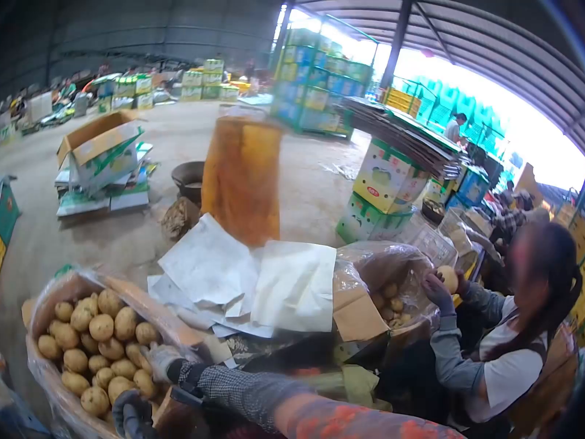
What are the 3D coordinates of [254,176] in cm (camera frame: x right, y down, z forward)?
(-13.5, -15.3, 79.2)

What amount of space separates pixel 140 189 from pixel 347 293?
1.371 m

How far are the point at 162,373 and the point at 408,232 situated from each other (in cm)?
139.1

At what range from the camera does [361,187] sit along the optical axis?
1.416 metres

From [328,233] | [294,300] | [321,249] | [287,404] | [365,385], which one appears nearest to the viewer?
[287,404]

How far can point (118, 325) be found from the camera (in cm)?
39.1

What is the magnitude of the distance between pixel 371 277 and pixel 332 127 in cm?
268.2

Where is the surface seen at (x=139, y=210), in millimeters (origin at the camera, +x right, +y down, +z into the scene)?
(-921, -56, 1137)

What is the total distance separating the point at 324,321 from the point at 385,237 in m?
0.741

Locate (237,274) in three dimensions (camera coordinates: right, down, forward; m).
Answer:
(-0.186, 0.187, 0.732)

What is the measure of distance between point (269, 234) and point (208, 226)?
0.254 m

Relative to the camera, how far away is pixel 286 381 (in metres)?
0.264

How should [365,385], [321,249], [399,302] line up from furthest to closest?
1. [399,302]
2. [321,249]
3. [365,385]

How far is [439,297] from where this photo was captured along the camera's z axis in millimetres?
864

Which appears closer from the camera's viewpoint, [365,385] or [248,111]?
[365,385]

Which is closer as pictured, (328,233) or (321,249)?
(321,249)

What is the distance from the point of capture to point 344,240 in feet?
4.607

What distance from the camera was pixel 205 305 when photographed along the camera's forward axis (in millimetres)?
620

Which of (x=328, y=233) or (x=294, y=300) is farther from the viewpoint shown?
(x=328, y=233)

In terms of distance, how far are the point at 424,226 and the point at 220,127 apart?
1340 millimetres

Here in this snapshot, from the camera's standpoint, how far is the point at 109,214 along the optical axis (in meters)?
0.996

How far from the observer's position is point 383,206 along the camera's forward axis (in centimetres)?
134.5

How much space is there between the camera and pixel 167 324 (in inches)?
17.74
